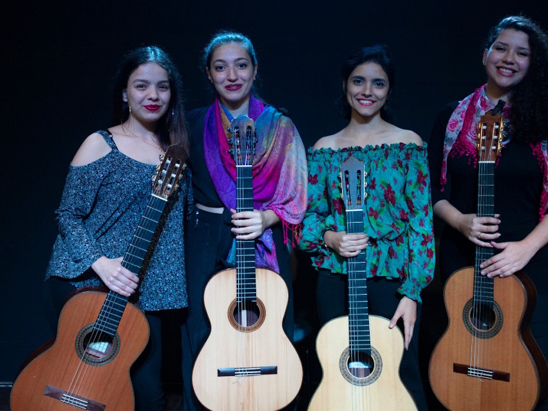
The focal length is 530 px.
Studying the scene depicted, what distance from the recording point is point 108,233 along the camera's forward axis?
2188 mm

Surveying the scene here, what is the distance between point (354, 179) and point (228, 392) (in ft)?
3.22

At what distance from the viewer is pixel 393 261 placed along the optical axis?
219 cm

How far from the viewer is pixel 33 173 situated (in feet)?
11.3

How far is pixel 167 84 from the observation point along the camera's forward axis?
2265 mm

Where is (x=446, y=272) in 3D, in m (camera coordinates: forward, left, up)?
(2.31, -0.76, -0.30)

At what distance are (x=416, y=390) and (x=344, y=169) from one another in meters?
0.97

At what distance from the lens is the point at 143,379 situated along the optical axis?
218 centimetres

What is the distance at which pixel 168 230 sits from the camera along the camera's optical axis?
7.35 ft

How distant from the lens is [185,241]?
2.42 metres

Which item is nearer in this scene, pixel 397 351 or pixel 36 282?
pixel 397 351

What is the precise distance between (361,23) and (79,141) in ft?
6.40

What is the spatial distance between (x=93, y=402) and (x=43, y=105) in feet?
6.92

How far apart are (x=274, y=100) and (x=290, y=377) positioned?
6.04 ft

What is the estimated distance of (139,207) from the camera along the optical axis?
220cm

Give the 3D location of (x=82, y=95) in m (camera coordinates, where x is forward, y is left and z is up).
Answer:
(3.40, 1.21, 0.70)

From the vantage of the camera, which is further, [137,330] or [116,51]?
[116,51]

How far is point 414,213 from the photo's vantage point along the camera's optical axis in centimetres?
218

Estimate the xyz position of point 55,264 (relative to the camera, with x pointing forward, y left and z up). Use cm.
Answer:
(215, 87, -23)

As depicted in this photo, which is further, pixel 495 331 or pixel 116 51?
pixel 116 51

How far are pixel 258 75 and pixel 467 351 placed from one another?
2.04 m
